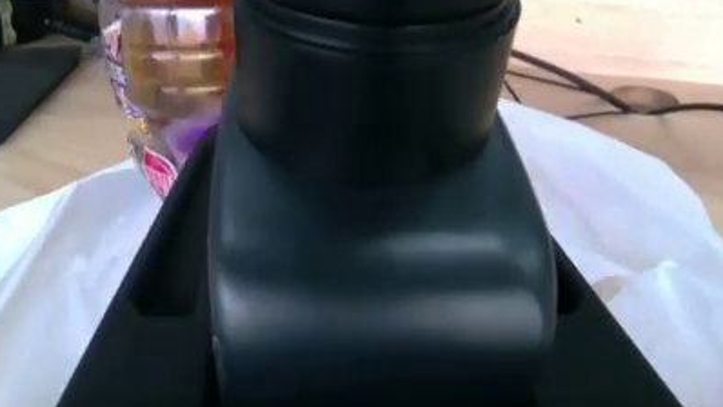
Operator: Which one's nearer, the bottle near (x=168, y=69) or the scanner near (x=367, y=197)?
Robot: The scanner.
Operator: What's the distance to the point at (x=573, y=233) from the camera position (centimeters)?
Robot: 24.5 centimeters.
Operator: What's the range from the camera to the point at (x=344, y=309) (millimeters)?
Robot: 64 millimeters.
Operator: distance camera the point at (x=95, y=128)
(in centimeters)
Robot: 46.5 centimeters.
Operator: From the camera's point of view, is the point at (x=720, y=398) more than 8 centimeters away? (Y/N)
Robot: Y.
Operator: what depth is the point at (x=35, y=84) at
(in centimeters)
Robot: 51.0 centimeters.
